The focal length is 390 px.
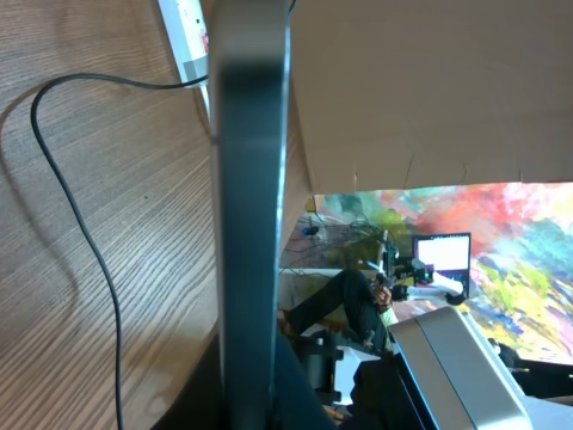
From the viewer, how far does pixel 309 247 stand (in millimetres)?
2400

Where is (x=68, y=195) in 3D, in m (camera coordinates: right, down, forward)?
(-0.178, -0.016, 0.300)

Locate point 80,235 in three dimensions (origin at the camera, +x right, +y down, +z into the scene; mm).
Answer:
(-175, 18, 313)

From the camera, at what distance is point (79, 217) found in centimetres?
31.0

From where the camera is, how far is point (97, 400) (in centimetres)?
32.9

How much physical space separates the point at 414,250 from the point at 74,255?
2.173 metres

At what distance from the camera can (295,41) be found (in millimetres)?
784

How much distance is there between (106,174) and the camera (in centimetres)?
34.2

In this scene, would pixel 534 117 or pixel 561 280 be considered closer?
pixel 534 117

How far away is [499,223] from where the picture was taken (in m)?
2.218

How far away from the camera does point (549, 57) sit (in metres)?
0.696

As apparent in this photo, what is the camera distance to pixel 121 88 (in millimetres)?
361

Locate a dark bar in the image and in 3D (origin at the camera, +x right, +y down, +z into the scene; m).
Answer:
(250, 215), at (-0.005, 0.000, 0.050)

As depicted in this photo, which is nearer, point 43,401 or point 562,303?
point 43,401

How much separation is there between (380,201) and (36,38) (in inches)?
85.00

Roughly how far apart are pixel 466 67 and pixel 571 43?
0.153 m

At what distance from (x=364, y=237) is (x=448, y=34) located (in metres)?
1.700

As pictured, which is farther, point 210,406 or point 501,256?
point 501,256
